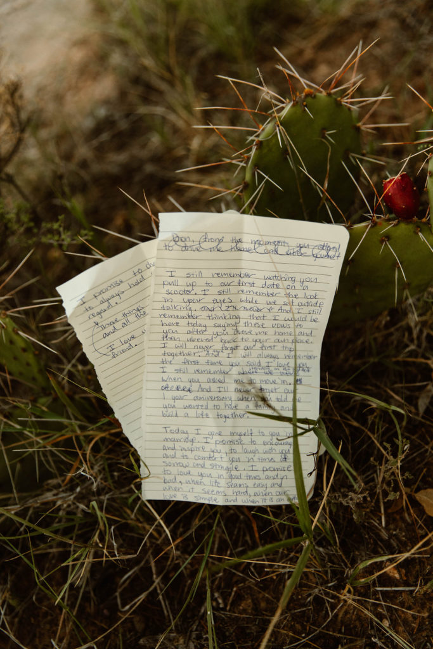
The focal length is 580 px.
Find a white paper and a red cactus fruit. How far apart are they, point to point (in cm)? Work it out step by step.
White paper: pixel (234, 353), depth ≈ 44.4 cm
Red cactus fruit: pixel (402, 196), depth ≈ 41.9 cm
Difference in the image plane ≈ 16.5 cm
Depth difference = 44.4 - 41.9 = 2.5 cm
Total distance = √(difference in the image plane² + depth difference²) = √(16.5² + 2.5²) = 16.7 cm
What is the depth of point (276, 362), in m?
0.446
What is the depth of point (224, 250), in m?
0.430
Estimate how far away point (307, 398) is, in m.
0.451
